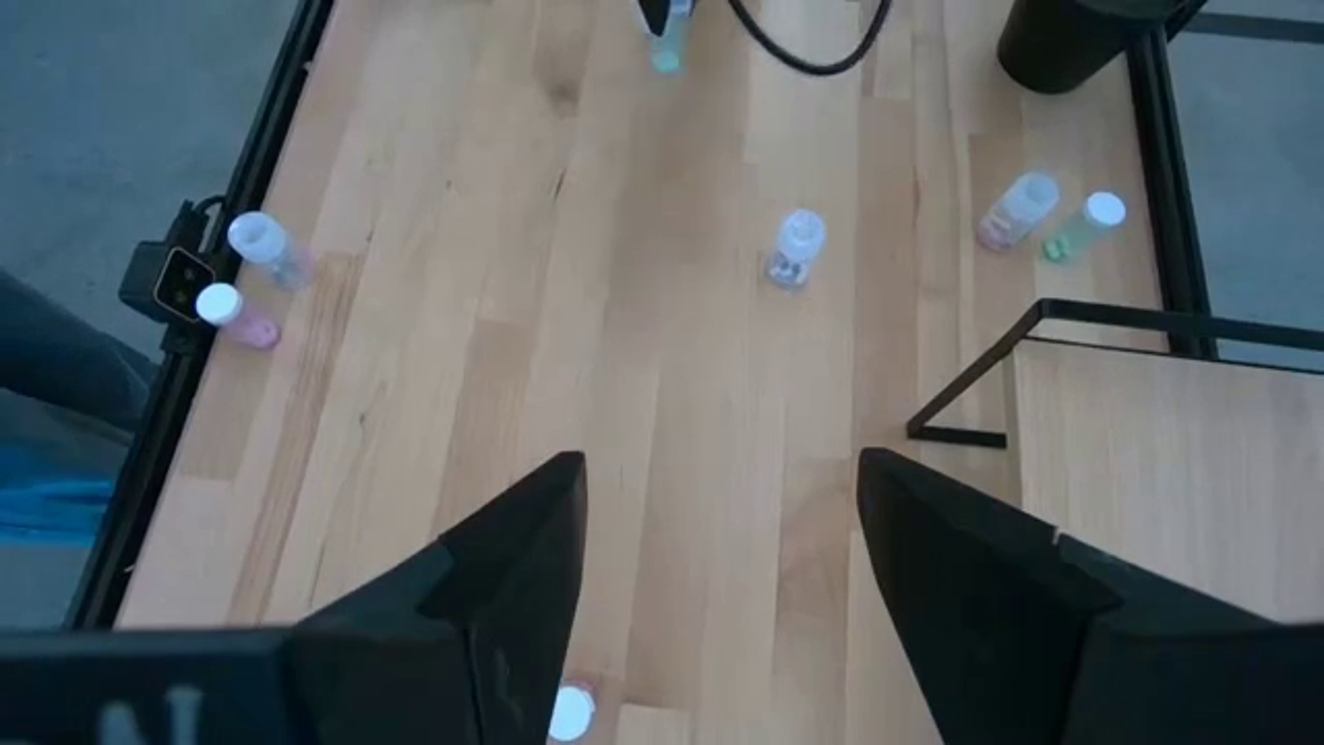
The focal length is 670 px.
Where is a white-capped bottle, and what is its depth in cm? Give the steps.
Position in the image: (259, 239)
Opposite edges: (237, 217), (305, 284)
Size in pixels = √((305 − 237)² + (284 − 217)²) = 95 px
Real size ≈ 6.7 cm
Distance = focal length × real size ÷ size in pixels = 670 × 6.7 ÷ 95 = 47.3 cm
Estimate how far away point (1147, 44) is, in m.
0.587
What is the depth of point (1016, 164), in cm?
55.8
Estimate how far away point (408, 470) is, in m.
0.463
